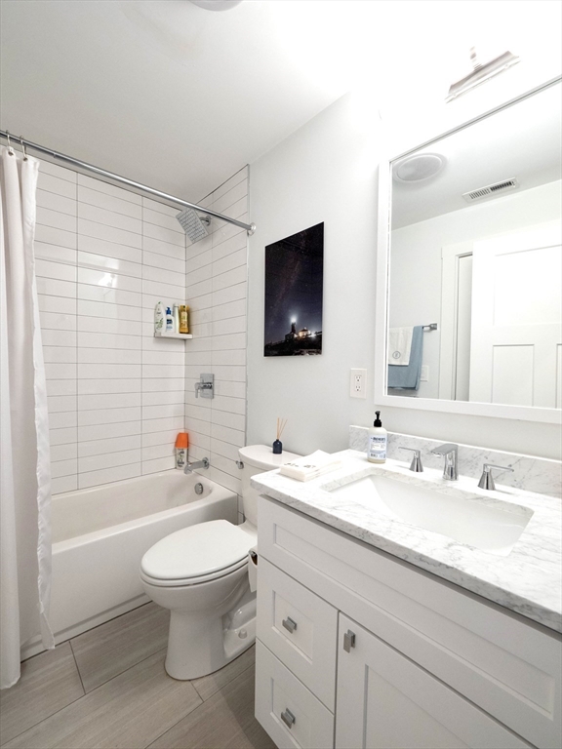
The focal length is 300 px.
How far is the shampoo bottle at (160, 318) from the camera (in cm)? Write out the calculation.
Edge pixels: (159, 301), (159, 334)
Actual span ≈ 24.4 cm
Span in the image = 334 - 301 = 33 px
Distance = focal length · actual span / span in the image = 300 · 24.4 / 33 = 221.8 cm
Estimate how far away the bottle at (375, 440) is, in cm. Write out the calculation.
Edge pixels: (379, 410), (375, 463)
Actual span ≈ 20.0 cm
Span in the image = √((379 - 375)² + (463 - 410)²) = 53 px
Distance = focal length · actual span / span in the image = 300 · 20.0 / 53 = 113.2 cm
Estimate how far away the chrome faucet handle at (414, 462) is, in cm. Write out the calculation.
Edge pixels: (406, 447), (420, 472)
Actual span ≈ 10.0 cm
Span in the image = √((420 - 406)² + (472 - 447)²) = 29 px
Distance = focal length · actual span / span in the image = 300 · 10.0 / 29 = 103.4 cm
